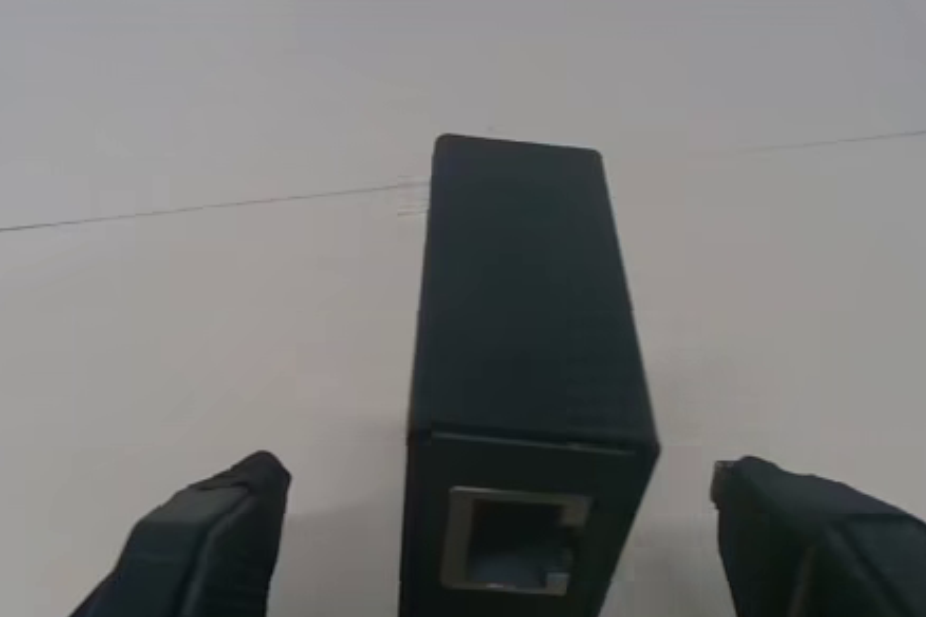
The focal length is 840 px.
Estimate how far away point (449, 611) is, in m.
0.08
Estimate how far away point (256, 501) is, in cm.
8.5
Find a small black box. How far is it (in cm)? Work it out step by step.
Location: (521, 432)
Edge pixels: (406, 440), (657, 453)
Apparent size = √((657 - 406)² + (453 - 440)²) = 251 px
Real size ≈ 2.0 cm
Distance = focal length · real size / apparent size = 840 · 2.0 / 251 = 6.7 cm
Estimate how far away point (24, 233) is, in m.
0.16
